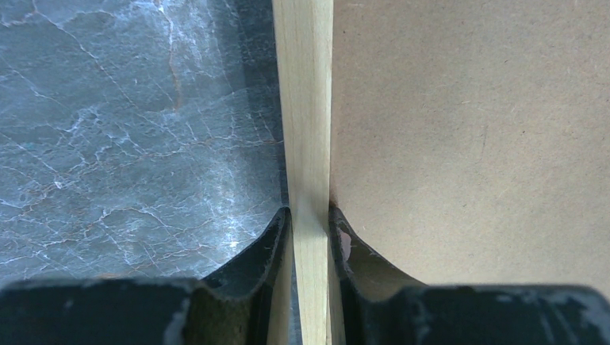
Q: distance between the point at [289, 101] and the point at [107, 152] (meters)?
approximately 0.07 m

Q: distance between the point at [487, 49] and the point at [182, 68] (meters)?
approximately 0.10 m

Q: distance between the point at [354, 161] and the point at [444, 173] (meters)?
approximately 0.04 m

